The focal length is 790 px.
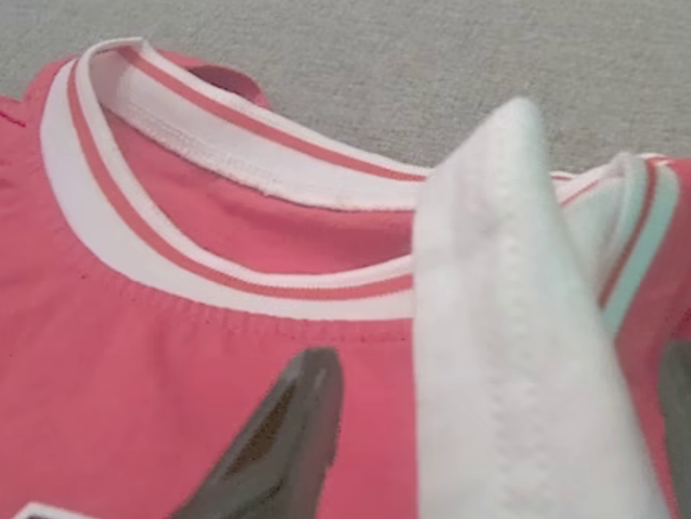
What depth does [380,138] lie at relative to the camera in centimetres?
22.2

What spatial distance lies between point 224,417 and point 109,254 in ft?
0.18

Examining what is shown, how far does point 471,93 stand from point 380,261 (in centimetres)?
7.8

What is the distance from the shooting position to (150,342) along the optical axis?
0.16 metres

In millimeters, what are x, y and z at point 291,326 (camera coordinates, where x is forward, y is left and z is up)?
(158, 10, -13)

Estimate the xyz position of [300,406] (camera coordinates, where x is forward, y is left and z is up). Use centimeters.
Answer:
(9.5, 0.5, -1.8)

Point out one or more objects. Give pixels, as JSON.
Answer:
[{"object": "white sleeve", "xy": [519, 417]}]

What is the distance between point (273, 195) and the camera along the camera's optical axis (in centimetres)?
19.3

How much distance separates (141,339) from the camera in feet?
0.52

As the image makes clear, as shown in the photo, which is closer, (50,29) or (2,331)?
(2,331)

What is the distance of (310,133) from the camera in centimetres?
20.7

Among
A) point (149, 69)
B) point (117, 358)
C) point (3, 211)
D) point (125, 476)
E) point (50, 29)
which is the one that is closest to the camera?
point (125, 476)

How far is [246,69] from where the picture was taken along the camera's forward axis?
25.6cm

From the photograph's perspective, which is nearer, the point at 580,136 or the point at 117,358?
the point at 117,358

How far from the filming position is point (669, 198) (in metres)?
0.13

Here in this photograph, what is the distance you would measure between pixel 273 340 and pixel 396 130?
0.09 metres

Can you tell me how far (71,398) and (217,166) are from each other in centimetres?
7.2

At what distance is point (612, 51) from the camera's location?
228 millimetres
